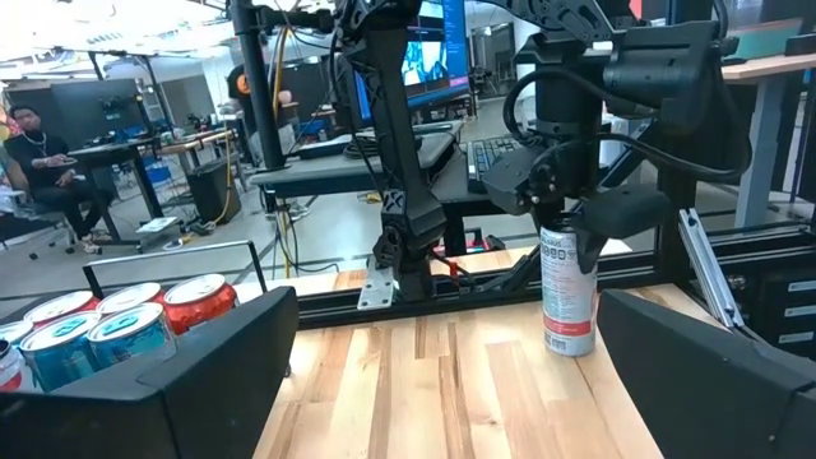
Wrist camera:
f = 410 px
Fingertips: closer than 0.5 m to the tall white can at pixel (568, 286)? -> yes
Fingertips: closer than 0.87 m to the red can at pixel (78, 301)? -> yes
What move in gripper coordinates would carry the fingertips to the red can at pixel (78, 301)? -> 0.336 m to the left, 0.143 m down, 0.253 m forward
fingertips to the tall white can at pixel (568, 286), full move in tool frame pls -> 0.153 m to the right, 0.145 m down, 0.293 m forward
